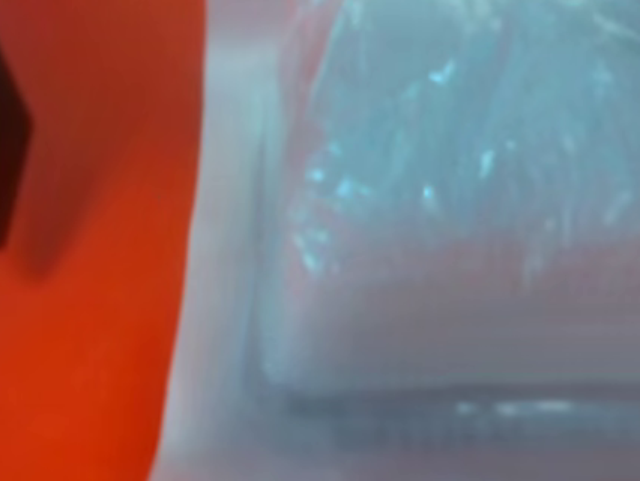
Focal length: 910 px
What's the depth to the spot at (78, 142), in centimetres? That's 13.0 centimetres.
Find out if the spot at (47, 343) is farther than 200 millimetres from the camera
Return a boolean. false
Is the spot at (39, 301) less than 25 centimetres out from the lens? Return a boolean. true
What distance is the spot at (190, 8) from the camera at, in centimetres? It's roughly 14.9 centimetres from the lens.
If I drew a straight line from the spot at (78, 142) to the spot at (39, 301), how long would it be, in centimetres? Close to 2.8 centimetres.
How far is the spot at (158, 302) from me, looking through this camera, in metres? Close to 0.110 metres.
